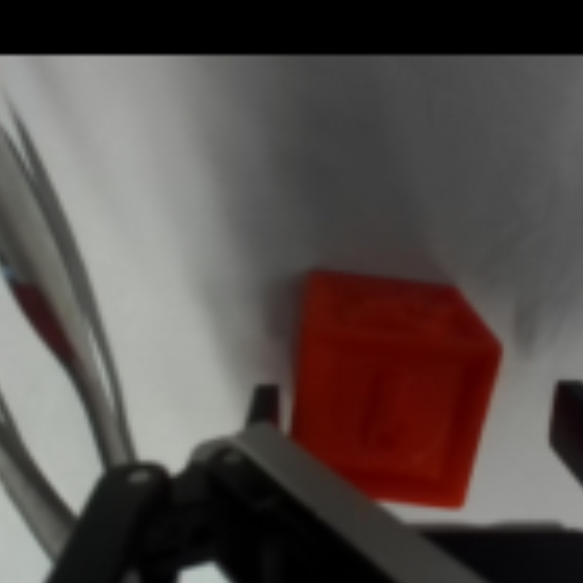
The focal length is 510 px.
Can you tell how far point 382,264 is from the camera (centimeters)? 17.3 centimeters
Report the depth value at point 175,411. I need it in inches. 7.6 inches
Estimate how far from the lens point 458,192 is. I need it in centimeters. 16.5 centimeters
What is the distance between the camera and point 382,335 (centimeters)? 13.4 centimeters
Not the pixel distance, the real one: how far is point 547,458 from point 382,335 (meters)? 0.108 meters
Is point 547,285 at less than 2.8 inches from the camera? No
